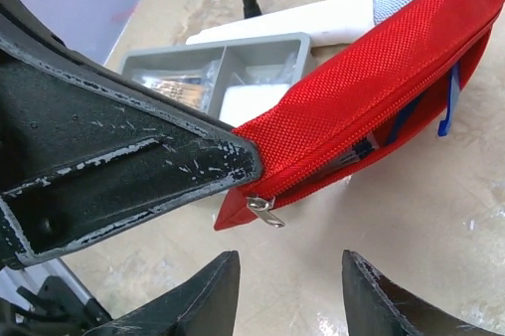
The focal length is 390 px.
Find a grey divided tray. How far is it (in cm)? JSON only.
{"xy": [258, 58], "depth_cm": 35.6}
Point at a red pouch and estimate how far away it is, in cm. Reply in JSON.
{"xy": [349, 113], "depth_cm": 13.5}
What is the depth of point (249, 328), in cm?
31.7
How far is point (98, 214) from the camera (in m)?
0.133
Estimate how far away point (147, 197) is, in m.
0.135
